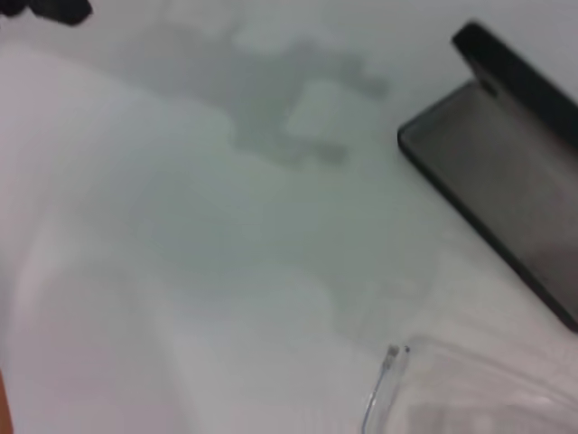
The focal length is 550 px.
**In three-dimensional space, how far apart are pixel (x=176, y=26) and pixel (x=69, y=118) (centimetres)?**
11.8 centimetres.

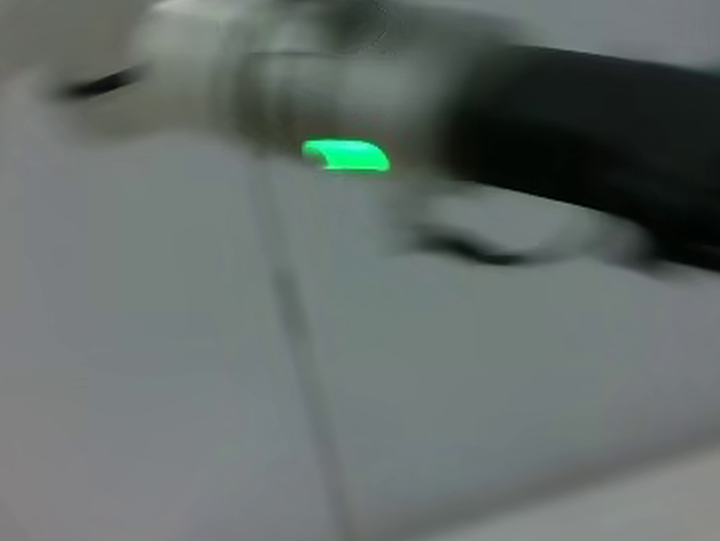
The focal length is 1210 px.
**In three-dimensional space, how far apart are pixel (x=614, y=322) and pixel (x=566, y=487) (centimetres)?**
12.6 centimetres.

